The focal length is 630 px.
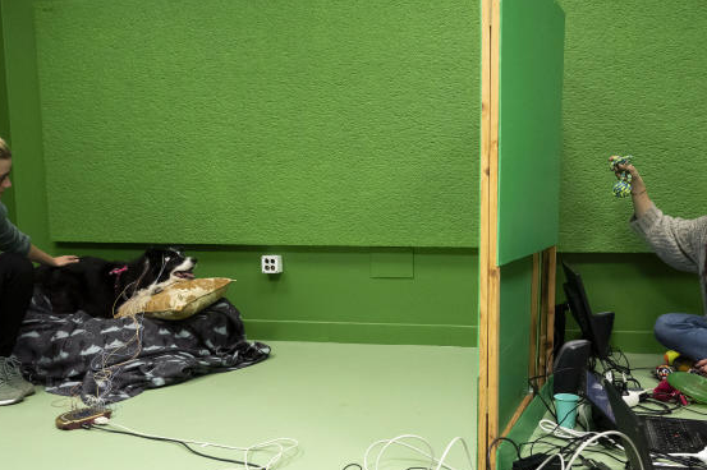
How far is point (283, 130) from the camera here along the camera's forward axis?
3173 mm

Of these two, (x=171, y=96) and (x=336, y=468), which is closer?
(x=336, y=468)

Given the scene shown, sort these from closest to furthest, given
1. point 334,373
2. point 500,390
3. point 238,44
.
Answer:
point 500,390 → point 334,373 → point 238,44

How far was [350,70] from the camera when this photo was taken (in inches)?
121

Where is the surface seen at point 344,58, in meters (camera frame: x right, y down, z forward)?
(-0.04, -0.84, 3.08)

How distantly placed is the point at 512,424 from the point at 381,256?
1473 mm

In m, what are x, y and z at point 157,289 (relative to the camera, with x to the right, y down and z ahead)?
(-0.89, 0.25, 2.92)

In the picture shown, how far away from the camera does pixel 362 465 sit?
1.72m

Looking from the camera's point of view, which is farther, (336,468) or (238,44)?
(238,44)

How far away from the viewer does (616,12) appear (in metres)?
2.80

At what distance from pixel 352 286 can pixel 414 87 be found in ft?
3.35

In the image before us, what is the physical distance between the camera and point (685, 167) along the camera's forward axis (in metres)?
2.78

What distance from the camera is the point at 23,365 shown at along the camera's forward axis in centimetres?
262

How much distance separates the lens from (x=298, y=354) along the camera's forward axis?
3.00 m

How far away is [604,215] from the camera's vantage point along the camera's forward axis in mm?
2871

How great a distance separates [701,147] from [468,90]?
1072mm

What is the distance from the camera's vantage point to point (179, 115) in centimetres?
328

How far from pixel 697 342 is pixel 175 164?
258cm

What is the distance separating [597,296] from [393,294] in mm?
994

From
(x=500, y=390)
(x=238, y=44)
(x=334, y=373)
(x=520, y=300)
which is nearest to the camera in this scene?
(x=500, y=390)

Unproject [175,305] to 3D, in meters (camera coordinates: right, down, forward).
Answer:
(-0.75, 0.30, 2.70)

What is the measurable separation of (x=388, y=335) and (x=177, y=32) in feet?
6.02
